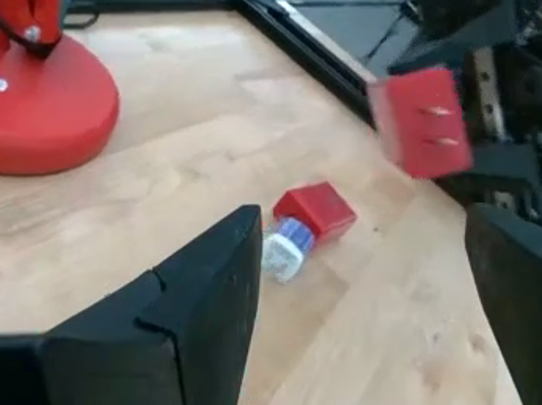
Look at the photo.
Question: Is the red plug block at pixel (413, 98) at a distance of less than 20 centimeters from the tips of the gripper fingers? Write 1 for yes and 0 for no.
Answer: 1

